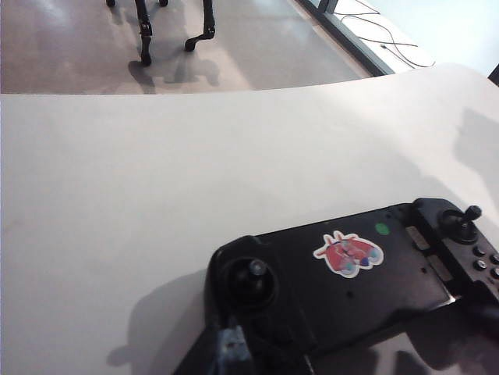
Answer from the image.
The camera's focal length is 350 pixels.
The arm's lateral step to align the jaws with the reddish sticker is 7.4 cm to the right.
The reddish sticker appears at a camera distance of 25.5 cm.
